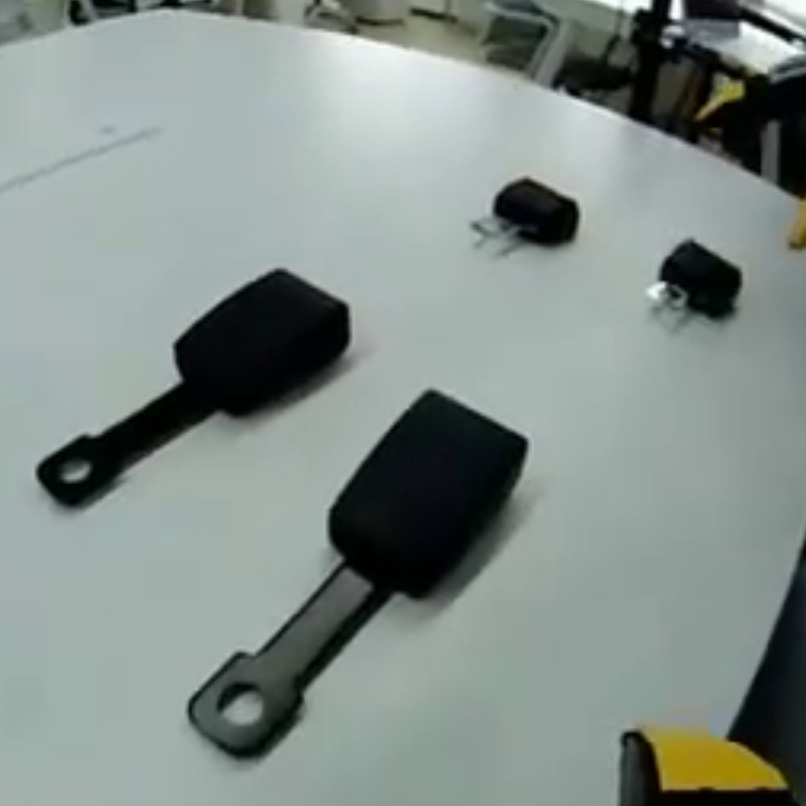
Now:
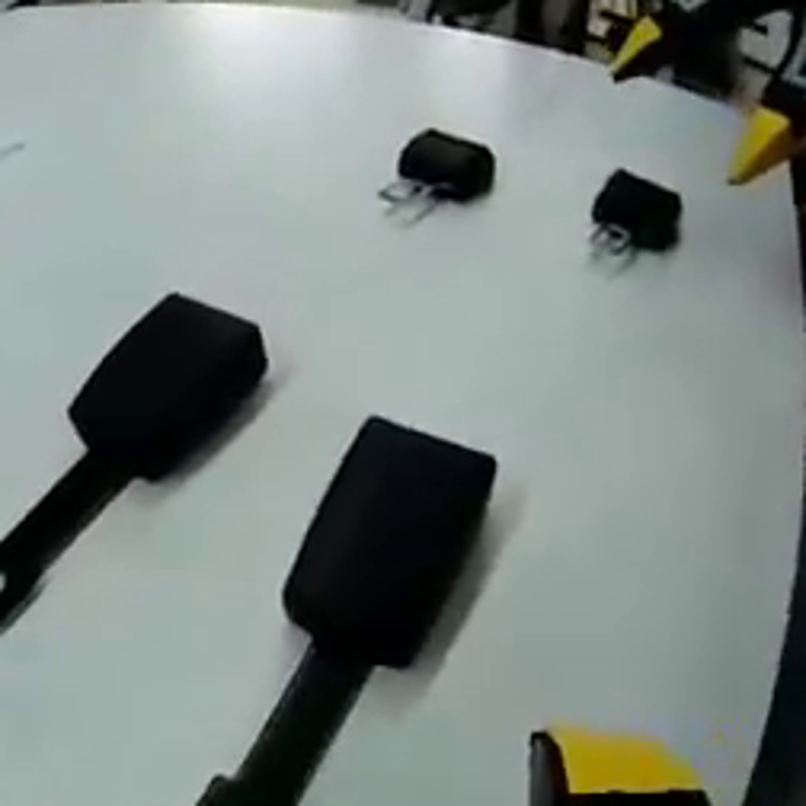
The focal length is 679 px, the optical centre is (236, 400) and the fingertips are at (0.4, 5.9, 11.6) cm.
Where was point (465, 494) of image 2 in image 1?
[498, 465]
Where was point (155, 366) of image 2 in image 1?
[253, 324]
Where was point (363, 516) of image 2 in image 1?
[406, 467]
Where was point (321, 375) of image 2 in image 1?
[394, 357]
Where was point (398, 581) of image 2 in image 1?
[427, 526]
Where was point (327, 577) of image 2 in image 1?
[367, 510]
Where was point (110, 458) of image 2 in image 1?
[200, 391]
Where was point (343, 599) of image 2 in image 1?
[377, 531]
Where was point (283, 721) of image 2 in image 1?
[305, 620]
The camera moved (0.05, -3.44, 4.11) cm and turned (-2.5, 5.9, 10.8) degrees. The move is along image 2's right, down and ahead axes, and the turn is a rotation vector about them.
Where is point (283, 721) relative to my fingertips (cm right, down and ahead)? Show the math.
Match in image 1: (305, 620)
Lens distortion: too large to triangulate
Depth by eye: about 18.9 cm
Right of the camera: about 1.4 cm
Down from the camera: about 9.7 cm
From the fingertips = (right, down, depth) - fingertips = (1.4, 9.7, 18.9) - (0.4, 5.9, 11.6) = (1.0, 3.8, 7.3) cm
If I closed now, would that point be between the fingertips? no
